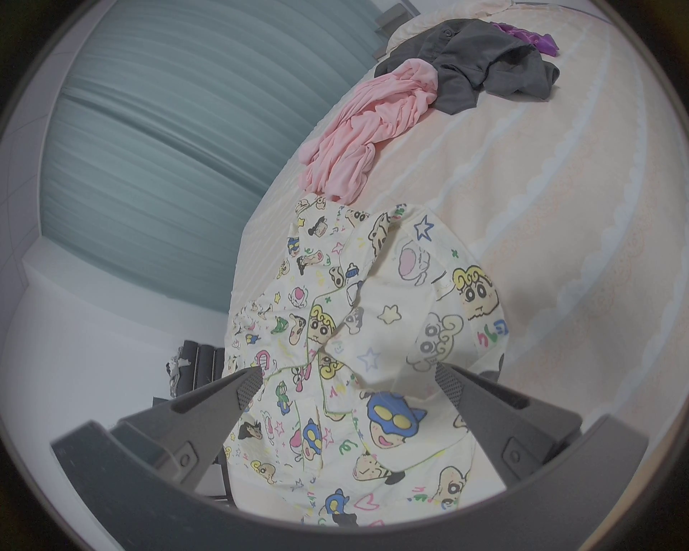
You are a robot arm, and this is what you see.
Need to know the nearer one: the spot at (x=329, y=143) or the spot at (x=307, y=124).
spot at (x=329, y=143)
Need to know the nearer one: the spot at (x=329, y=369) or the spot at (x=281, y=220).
spot at (x=329, y=369)
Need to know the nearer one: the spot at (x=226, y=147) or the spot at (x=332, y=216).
spot at (x=332, y=216)
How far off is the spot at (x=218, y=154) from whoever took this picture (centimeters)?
101.4
